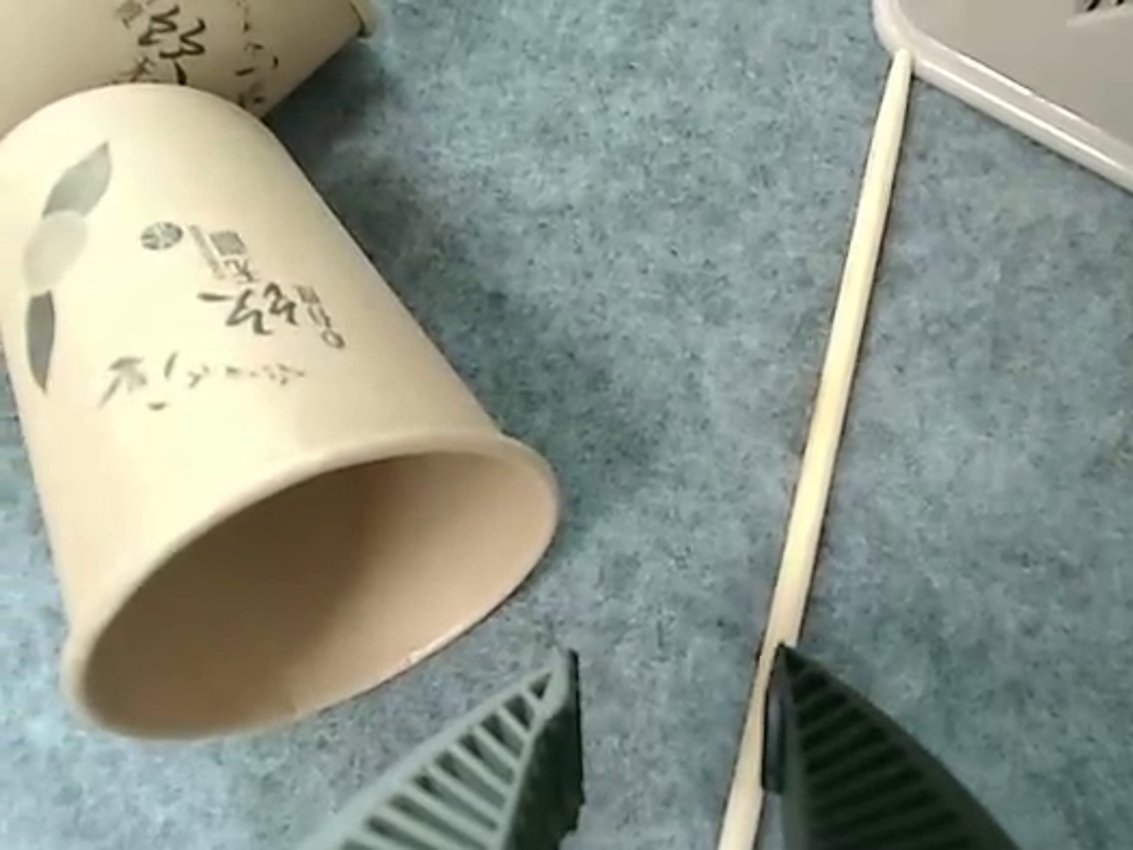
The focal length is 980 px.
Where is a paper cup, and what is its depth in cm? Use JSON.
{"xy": [385, 505], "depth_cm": 15.9}
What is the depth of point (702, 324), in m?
0.162
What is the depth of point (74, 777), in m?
0.158
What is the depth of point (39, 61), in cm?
13.3
